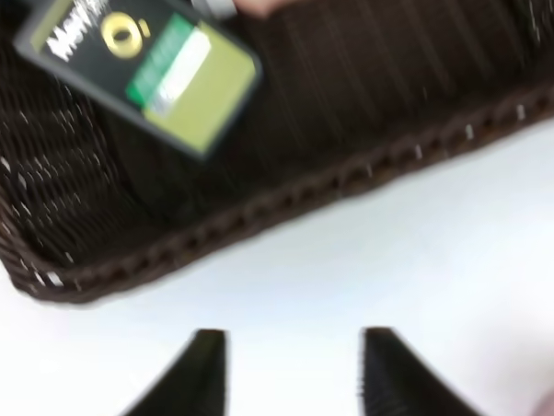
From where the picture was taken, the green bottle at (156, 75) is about 26 cm away.
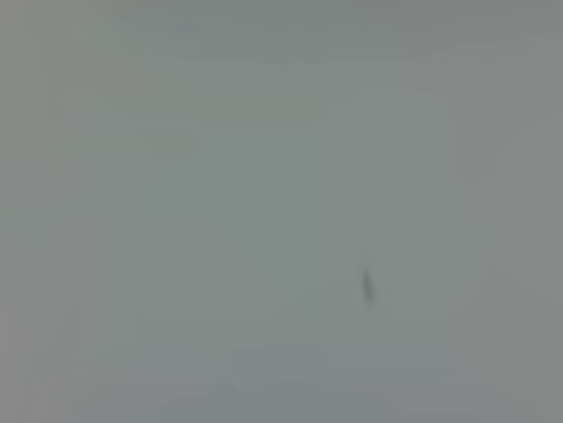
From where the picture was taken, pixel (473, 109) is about 44 cm away.
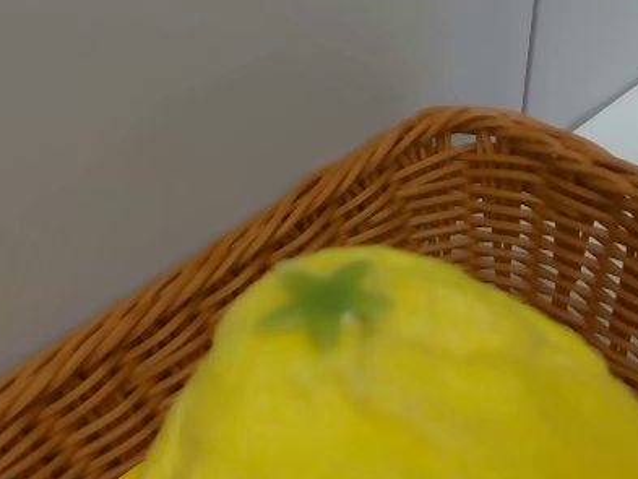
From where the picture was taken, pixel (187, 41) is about 23 cm away.
